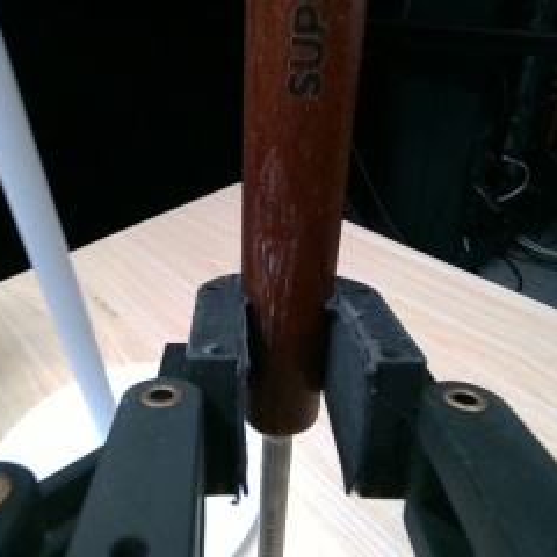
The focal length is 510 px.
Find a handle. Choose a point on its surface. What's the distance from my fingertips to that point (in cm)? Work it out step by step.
Where the fingertips would meet: at (273, 307), depth ≈ 11.2 cm
Handle: at (298, 198), depth ≈ 8.0 cm
Ahead = object depth - fingertip depth = 8.0 - 11.2 = -3.2 cm
Right of the fingertips ≈ 0.1 cm
Down from the fingertips ≈ -1.9 cm
Straight-line distance = sqrt(ahead^2 + right^2 + down^2) = sqrt((-3.2)^2 + 0.1^2 + (-1.9)^2) = 3.7 cm
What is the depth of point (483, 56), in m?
1.201
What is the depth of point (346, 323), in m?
0.083
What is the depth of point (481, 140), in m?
1.354
